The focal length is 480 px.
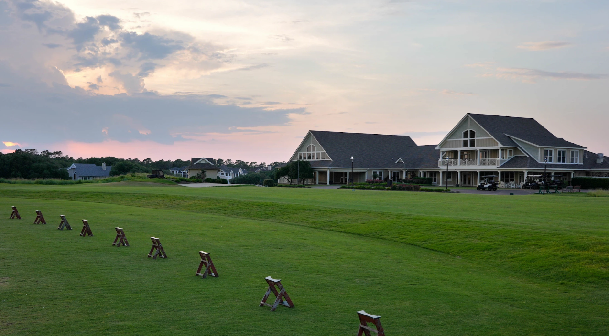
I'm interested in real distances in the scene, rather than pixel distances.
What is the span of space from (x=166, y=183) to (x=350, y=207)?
46.5m

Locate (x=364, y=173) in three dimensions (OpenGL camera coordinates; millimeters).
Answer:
(9997, -844, -79043)

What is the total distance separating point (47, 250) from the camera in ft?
46.9

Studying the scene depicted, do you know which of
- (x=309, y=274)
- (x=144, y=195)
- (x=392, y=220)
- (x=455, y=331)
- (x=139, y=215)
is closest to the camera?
(x=455, y=331)

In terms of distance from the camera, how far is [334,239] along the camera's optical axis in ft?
58.1

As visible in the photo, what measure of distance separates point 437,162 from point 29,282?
65838 mm

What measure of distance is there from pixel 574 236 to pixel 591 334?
7285 millimetres

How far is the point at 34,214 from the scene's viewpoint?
25630 millimetres

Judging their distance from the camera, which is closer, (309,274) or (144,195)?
(309,274)

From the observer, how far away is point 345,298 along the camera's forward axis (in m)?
9.69

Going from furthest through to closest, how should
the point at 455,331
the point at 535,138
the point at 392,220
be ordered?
the point at 535,138 → the point at 392,220 → the point at 455,331

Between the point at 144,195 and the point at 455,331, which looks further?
the point at 144,195

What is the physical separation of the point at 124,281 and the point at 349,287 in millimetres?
5033

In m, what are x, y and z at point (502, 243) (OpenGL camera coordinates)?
(6.30, -2.42, -15.09)

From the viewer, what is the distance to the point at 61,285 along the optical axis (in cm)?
1014

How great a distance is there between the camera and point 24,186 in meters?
50.2

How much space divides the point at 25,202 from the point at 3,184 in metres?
22.7

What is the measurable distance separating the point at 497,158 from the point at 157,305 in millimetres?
58906

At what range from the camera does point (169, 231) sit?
1905cm

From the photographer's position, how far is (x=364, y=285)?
10.8 metres

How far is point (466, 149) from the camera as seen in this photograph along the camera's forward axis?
6443cm

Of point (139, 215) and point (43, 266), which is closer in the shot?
point (43, 266)

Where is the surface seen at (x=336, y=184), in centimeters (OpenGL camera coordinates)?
(515, -271, -7571)
